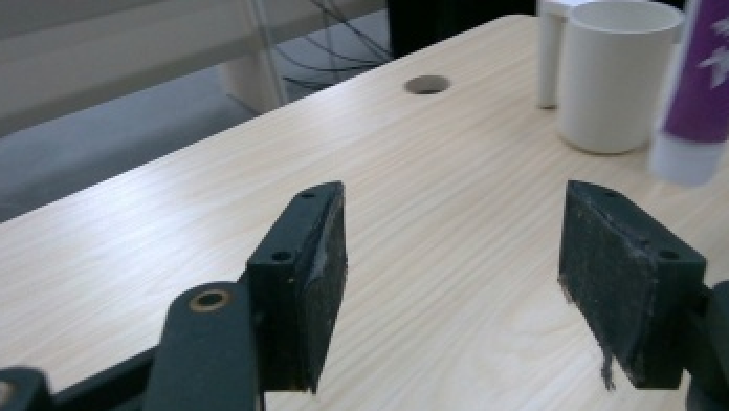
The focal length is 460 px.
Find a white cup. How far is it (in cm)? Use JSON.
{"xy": [616, 74], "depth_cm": 31.0}
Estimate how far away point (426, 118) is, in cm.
42.5
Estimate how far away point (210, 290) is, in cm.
7.0
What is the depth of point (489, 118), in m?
0.416
